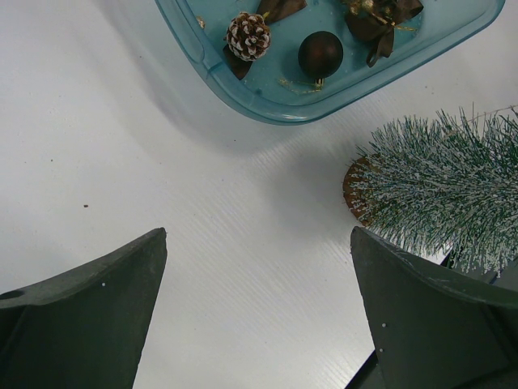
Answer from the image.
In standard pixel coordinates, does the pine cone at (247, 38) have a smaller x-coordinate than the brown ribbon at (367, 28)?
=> Yes.
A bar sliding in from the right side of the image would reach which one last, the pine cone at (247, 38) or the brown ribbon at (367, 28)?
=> The pine cone.
